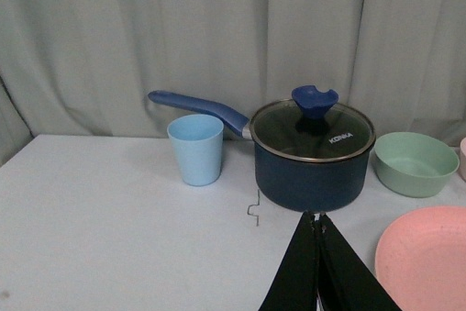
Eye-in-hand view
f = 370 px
For this image, determine the depth of the light blue cup located at (195, 157).
49.6 cm.
What size is the light blue cup located at (195, 157) along its longest edge?
10.4 cm.
How much is the width of the light blue cup located at (195, 157)?
6.6 cm.
